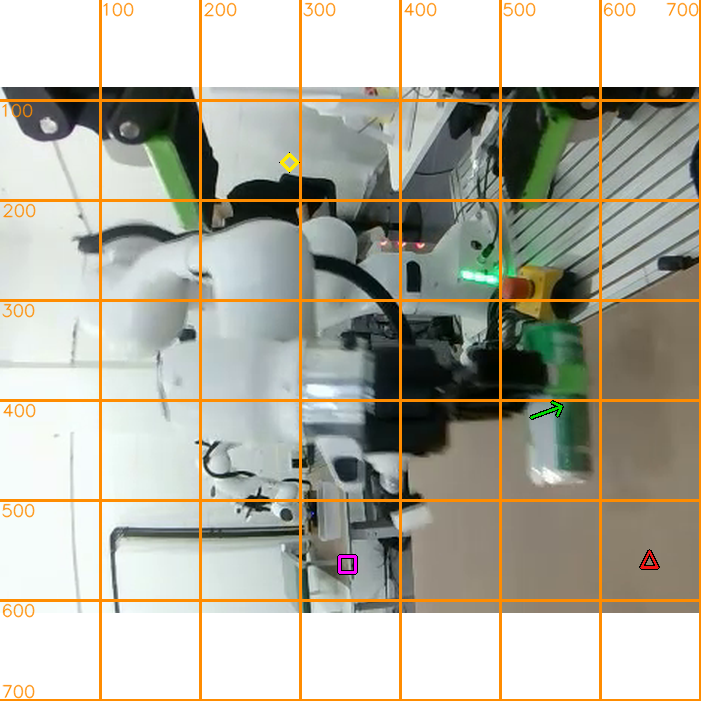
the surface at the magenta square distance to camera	2.38 m
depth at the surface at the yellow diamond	3.85 m
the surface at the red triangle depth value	0.43 m
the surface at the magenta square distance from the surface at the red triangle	2.13 m
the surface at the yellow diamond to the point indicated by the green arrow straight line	3.79 m
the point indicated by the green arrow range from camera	0.39 m
